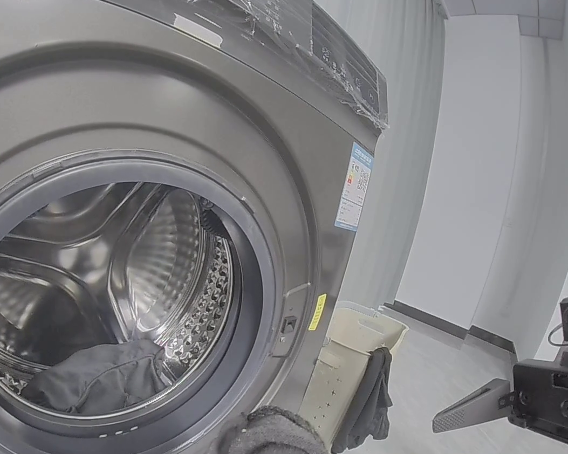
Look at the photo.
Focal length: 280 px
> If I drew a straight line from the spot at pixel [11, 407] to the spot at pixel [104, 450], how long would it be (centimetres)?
11.0 cm
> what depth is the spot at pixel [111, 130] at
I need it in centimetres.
16.6 cm
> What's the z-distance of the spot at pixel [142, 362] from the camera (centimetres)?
35.8 cm
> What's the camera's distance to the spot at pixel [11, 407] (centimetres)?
15.4 cm
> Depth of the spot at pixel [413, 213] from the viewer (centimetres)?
229.4 cm
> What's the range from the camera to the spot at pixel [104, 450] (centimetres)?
20.1 cm
